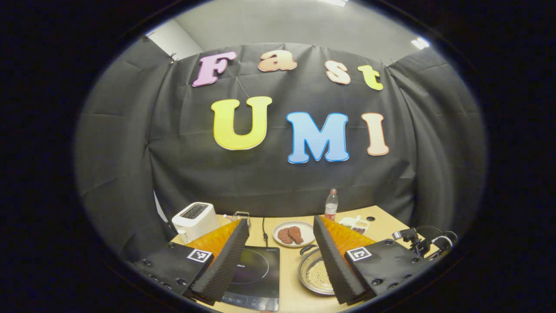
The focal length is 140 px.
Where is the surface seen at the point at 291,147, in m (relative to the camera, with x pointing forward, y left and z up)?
(0.753, -0.076, 0.067)

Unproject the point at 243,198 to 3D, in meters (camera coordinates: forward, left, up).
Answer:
(0.772, 0.205, -0.275)

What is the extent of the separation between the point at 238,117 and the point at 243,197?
527 mm

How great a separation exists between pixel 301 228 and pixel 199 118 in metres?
0.920

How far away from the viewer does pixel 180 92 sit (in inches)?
27.94

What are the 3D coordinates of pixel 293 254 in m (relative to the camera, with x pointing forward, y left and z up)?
(0.447, -0.066, -0.457)

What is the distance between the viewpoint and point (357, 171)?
2.432ft

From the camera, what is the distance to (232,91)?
2.429 feet

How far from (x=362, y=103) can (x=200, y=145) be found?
107.5 centimetres

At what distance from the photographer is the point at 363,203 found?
2.471ft

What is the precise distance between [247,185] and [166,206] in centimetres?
70.1

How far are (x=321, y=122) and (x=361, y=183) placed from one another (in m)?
0.495

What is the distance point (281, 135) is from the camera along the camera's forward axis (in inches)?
29.51

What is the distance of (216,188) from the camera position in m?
0.759

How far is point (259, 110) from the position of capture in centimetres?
73.7

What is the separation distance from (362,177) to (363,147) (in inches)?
8.40

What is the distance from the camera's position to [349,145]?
0.737 metres

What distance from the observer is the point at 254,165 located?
29.79 inches
